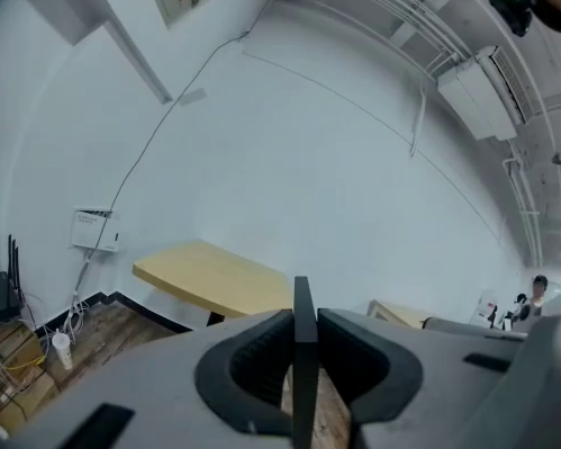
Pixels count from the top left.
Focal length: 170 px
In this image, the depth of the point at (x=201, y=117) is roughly 991 millimetres.
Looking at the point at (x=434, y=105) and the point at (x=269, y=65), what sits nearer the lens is the point at (x=269, y=65).
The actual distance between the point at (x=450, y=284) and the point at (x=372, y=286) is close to 1198 millimetres.
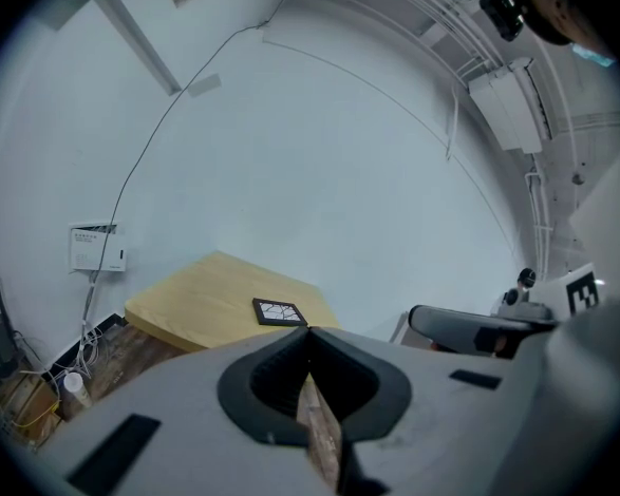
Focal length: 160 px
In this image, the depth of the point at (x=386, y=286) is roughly 1022 millimetres.
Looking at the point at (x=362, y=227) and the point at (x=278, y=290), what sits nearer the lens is the point at (x=278, y=290).
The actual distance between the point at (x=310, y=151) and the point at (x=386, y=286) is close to 972 millimetres.
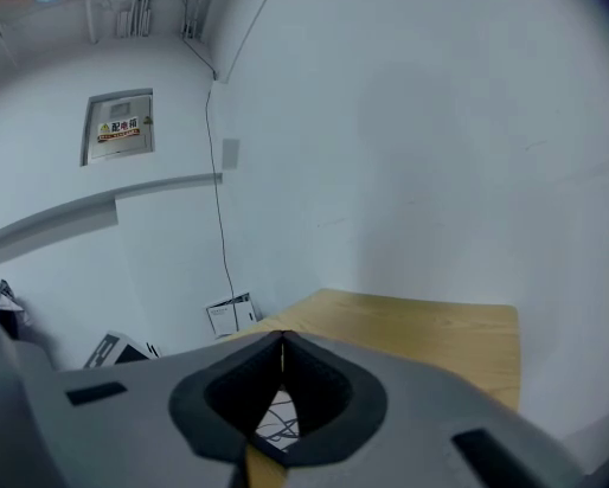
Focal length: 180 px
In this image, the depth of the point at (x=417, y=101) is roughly 299 millimetres.
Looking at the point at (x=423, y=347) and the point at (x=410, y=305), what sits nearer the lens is the point at (x=423, y=347).
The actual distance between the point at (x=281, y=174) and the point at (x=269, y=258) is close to 470 millimetres.
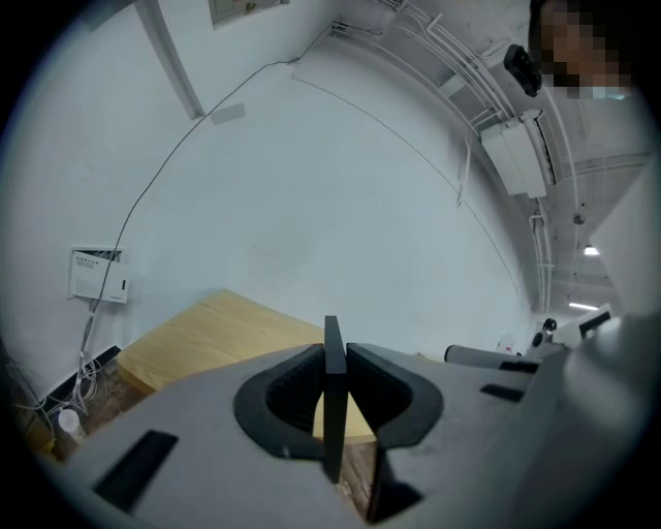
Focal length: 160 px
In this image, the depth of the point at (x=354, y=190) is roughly 820 millimetres.
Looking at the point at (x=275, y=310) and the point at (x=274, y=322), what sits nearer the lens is the point at (x=274, y=322).
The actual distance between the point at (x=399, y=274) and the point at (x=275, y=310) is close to 750 millimetres.
